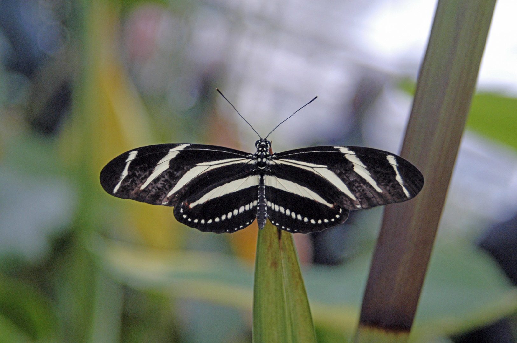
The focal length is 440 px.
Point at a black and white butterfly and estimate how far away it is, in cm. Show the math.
Pixel: (260, 183)
Edges: (100, 181), (421, 186)
Apparent size = √((421 - 100)² + (186 - 181)²) = 321 px
Actual size ≈ 8.4 cm
Depth = focal length · actual size / apparent size = 440 · 8.4 / 321 = 11.5 cm
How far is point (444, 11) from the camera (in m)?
0.079
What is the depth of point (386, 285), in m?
0.084
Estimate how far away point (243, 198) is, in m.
0.121
